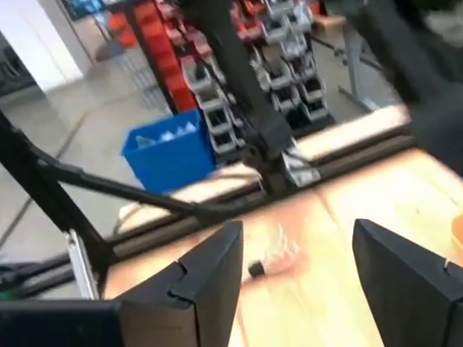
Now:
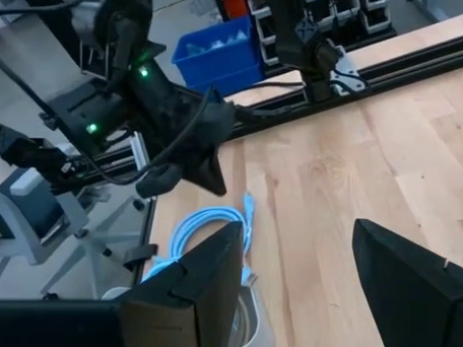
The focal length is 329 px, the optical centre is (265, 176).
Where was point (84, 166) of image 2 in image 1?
[9, 284]
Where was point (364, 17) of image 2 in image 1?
[305, 109]
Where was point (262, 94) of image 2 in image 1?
[217, 187]
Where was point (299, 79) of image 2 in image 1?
[253, 171]
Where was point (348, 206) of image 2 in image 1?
[322, 306]
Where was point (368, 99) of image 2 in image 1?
[322, 186]
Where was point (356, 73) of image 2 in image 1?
[308, 161]
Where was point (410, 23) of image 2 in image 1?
[346, 112]
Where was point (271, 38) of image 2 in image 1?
[220, 128]
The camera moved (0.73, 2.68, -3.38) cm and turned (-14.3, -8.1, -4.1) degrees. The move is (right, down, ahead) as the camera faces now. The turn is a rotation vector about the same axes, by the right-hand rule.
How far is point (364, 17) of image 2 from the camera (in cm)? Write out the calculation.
In image 1: (305, 109)
Lens distortion: small
Without the rotation = (305, 109) rotated by (14.3, 8.1, 4.1) degrees = (368, 19)
Shift in x = 368 - 364 = 4 px, too small to triangulate
Depth ~ 212.2 cm
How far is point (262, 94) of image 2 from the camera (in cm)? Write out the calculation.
In image 1: (217, 187)
Lens distortion: small
Without the rotation = (217, 187) rotated by (14.3, 8.1, 4.1) degrees = (266, 102)
Shift in y = 102 - 94 = 8 px, too small to triangulate
Depth ~ 76.4 cm
